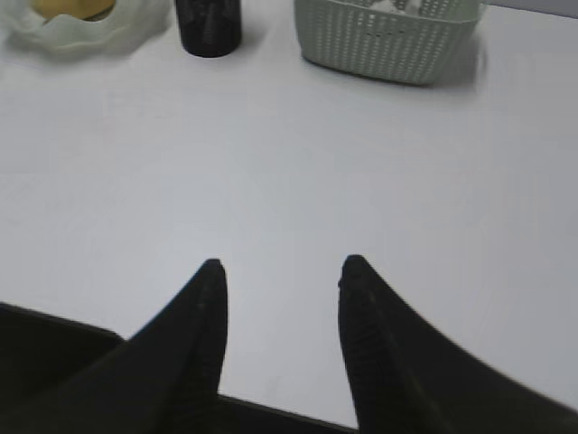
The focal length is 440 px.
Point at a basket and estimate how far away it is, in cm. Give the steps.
Location: (389, 36)
Edges: (298, 42), (463, 42)
Span in pixels = 463 - 298 = 165 px
True span ≈ 17.7 cm
Depth = focal length · true span / span in pixels = 440 · 17.7 / 165 = 47.2 cm
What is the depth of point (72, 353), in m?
0.342
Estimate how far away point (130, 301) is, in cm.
35.1
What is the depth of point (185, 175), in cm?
42.4
